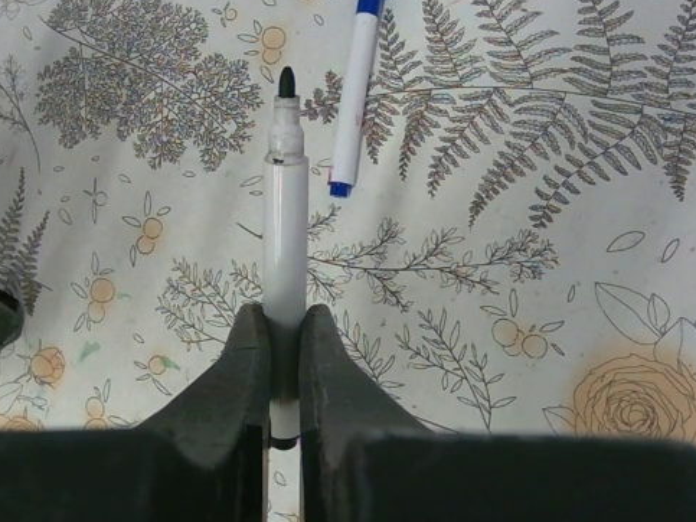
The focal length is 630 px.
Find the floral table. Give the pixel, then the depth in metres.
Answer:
(611, 62), 0.223 metres

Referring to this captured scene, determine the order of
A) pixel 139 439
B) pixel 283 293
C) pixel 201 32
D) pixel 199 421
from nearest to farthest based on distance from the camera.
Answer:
pixel 139 439
pixel 199 421
pixel 283 293
pixel 201 32

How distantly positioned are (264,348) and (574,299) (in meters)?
0.141

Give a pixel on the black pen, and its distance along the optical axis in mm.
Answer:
(284, 193), 120 mm

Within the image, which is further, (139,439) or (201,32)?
(201,32)

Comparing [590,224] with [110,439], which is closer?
[110,439]

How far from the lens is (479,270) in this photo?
0.748ft

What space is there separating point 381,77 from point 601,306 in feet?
0.379

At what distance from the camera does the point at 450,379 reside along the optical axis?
227 mm

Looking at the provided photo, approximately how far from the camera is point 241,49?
260 millimetres

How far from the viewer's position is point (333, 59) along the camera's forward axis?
0.249m

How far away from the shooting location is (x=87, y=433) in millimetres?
34

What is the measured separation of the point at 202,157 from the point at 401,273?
98 mm

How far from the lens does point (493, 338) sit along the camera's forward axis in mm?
225

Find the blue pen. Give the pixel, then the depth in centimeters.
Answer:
(358, 62), 23.7 centimeters

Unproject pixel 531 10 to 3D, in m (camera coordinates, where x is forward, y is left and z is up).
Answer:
(0.231, -0.066, 0.091)

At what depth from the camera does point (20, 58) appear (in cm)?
29.2

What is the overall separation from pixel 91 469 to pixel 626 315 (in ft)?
0.691

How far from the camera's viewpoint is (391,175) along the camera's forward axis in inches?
9.42

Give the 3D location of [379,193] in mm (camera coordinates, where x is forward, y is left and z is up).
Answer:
(240, -11, 26)
